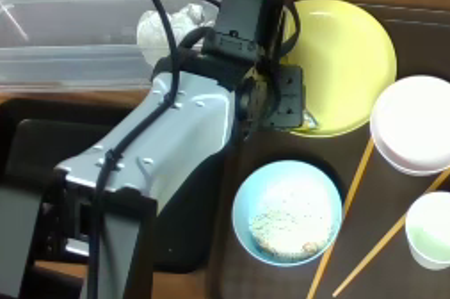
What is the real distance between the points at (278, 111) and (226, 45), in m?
0.137
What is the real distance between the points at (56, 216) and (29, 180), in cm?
3.6
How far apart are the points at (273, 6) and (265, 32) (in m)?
0.025
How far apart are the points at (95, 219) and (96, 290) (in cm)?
5.0
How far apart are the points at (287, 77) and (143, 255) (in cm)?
38.3
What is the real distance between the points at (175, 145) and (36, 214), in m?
0.116
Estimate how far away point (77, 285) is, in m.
0.500
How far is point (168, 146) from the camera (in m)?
0.554
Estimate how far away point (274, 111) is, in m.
0.833
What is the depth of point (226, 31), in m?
0.718
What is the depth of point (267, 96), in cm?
78.6
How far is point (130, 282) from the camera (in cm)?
47.6
